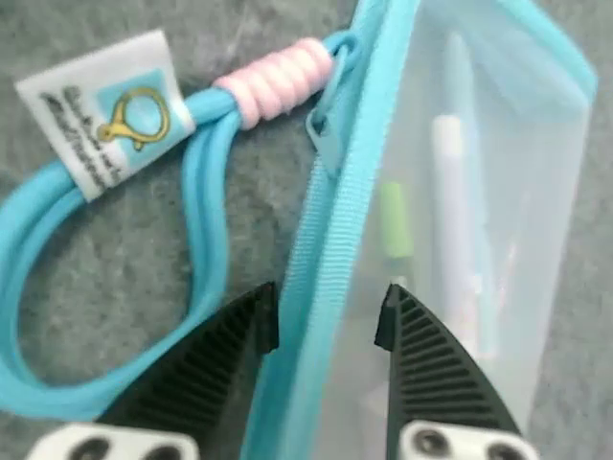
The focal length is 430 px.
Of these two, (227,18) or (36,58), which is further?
(227,18)

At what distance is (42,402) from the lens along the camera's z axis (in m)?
0.091

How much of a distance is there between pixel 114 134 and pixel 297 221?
0.194 ft

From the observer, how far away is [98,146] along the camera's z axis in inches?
3.59

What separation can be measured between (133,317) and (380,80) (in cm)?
9.7

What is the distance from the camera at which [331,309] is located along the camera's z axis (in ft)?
0.400

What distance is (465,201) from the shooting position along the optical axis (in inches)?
7.16

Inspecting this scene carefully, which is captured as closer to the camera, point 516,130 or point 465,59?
point 465,59

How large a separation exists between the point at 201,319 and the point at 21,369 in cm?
4.0

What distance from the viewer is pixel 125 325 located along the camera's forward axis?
0.355 ft

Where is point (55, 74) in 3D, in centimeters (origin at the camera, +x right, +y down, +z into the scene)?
(-5.0, -3.0, 8.3)

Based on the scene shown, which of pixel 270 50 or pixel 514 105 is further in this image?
pixel 514 105

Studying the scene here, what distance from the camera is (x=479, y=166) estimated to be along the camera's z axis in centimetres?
19.1

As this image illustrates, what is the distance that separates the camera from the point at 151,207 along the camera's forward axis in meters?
0.110

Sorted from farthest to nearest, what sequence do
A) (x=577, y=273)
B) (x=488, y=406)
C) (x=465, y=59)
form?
(x=577, y=273) > (x=465, y=59) > (x=488, y=406)

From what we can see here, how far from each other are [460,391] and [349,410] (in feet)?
0.238

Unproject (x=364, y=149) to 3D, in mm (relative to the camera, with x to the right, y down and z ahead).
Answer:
(14, -24, 128)

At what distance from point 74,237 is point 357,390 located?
0.338 feet

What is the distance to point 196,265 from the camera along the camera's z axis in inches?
4.57

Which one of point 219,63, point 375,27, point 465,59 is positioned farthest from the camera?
point 465,59

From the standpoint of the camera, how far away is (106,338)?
0.347 feet

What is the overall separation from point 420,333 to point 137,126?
0.270 feet

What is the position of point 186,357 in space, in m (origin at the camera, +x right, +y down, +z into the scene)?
(-0.028, 0.028, 0.095)
